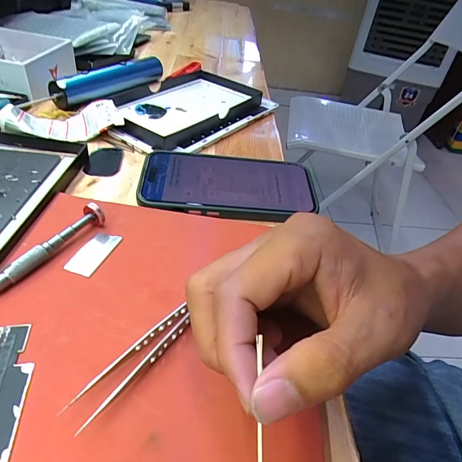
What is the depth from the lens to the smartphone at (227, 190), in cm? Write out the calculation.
Edge pixels: (138, 181), (317, 198)
True size across the line of sight: about 15.4 cm
Apparent size = sqrt((317 - 138)^2 + (198 - 181)^2) = 180 px
Focal length: about 360 px
Distance from the camera = focal length * true size / apparent size = 360 * 15.4 / 180 = 30.8 cm
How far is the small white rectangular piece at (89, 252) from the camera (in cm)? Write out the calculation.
Edge pixels: (63, 268), (122, 237)
True size across the line of sight: about 4.4 cm
Apparent size = sqrt((122 - 63)^2 + (268 - 237)^2) = 67 px
Distance from the camera = focal length * true size / apparent size = 360 * 4.4 / 67 = 23.6 cm
